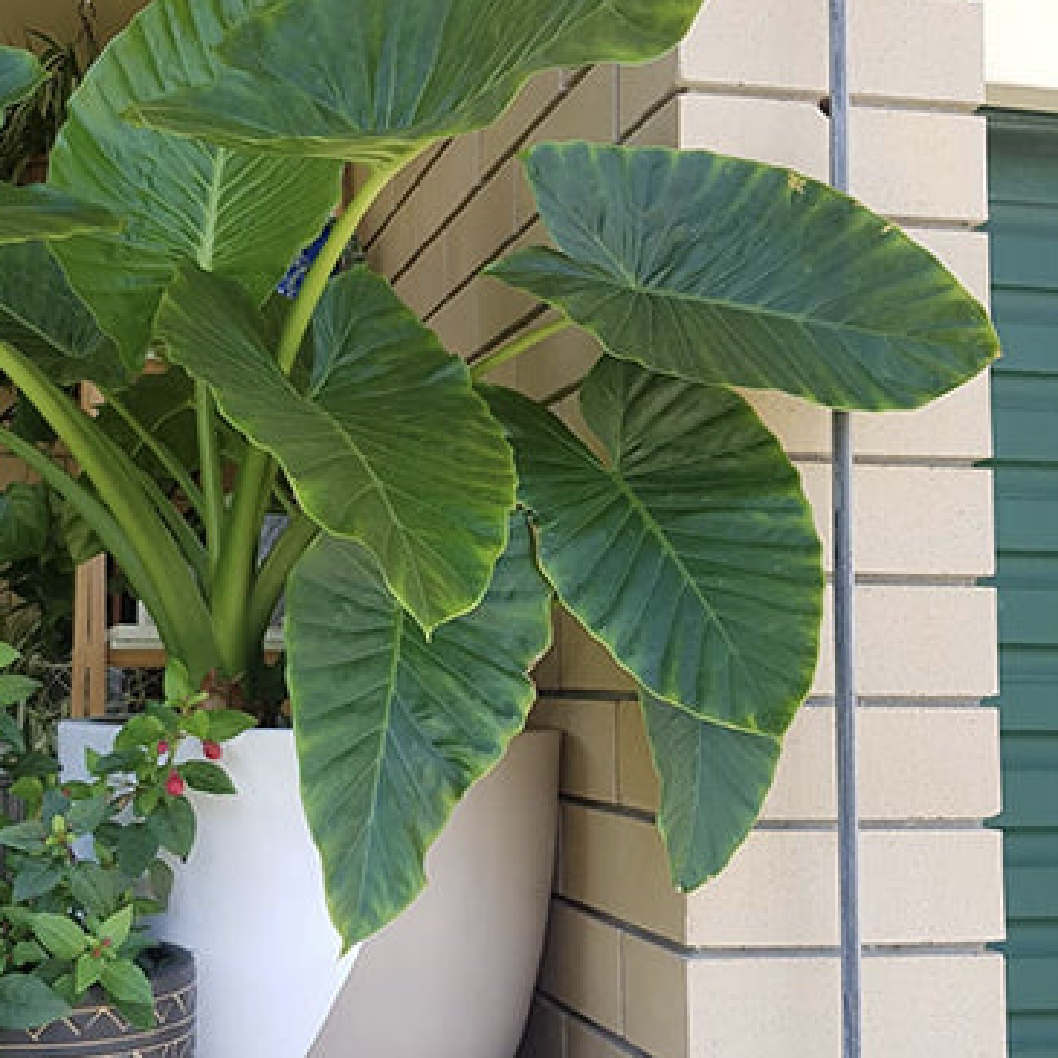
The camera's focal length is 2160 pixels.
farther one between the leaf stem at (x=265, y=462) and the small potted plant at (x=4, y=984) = leaf stem
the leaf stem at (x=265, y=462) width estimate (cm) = 3
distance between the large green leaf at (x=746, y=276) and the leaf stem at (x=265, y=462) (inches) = 17
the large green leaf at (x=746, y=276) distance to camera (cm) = 165
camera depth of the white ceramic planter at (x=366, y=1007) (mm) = 1718
